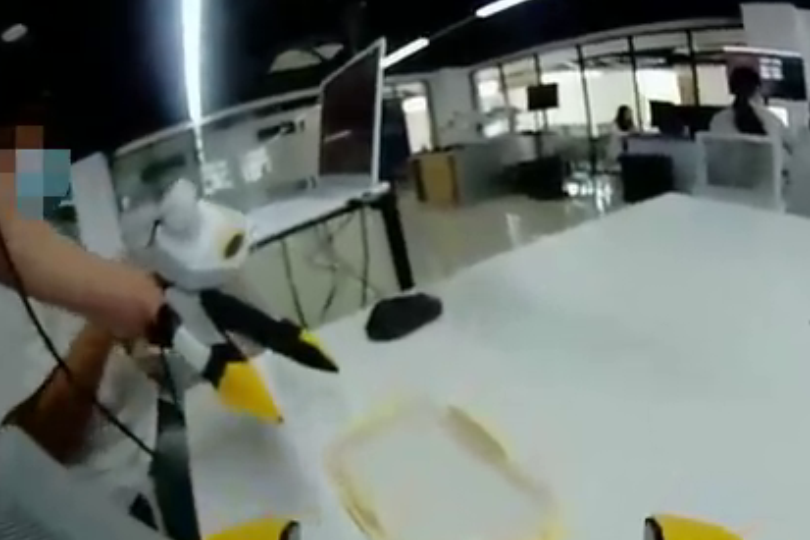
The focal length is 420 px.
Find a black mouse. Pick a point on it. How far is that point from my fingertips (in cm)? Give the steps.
Where the fingertips would meet: pixel (502, 497), depth ≈ 12.8 cm
Black mouse: pixel (397, 315), depth ≈ 49.6 cm
Ahead = object depth − fingertip depth = 49.6 − 12.8 = 36.8 cm
Right of the fingertips ≈ -9.7 cm
Down from the fingertips ≈ -7.0 cm
Straight-line distance = √(ahead² + right² + down²) = √(36.8² + (-9.7)² + (-7.0)²) = 38.7 cm
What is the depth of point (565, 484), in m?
0.260
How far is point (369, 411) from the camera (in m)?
0.366
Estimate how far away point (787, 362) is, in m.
0.315
